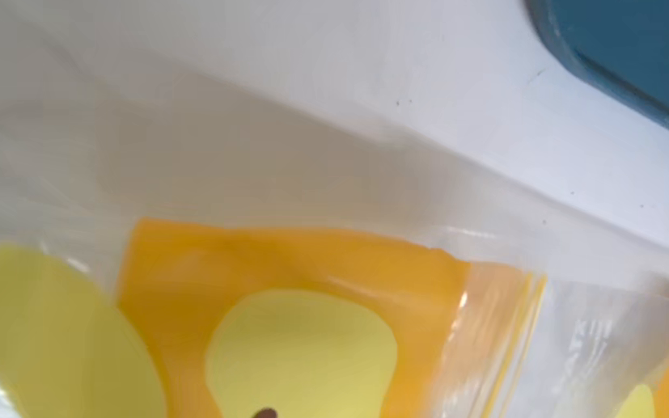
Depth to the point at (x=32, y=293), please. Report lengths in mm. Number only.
135
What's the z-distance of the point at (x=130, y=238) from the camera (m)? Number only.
0.14
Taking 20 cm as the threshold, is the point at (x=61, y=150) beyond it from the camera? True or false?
False
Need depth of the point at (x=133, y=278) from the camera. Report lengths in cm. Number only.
14
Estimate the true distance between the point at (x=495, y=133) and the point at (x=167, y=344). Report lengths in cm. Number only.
11
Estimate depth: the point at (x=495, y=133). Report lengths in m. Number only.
0.17
